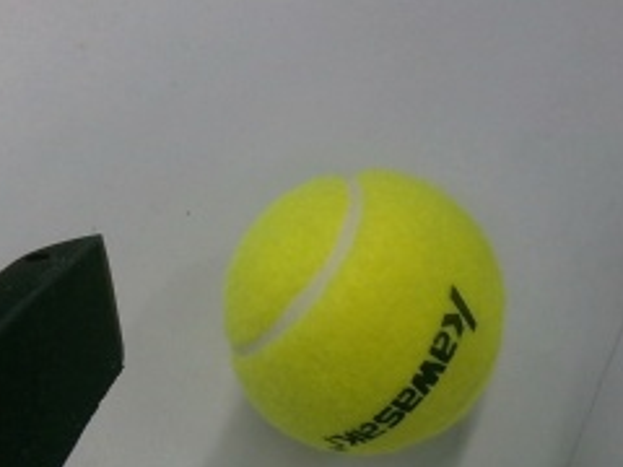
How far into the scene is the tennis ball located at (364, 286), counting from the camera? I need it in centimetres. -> 10.5 centimetres.
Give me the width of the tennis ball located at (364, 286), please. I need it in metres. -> 0.058 metres.
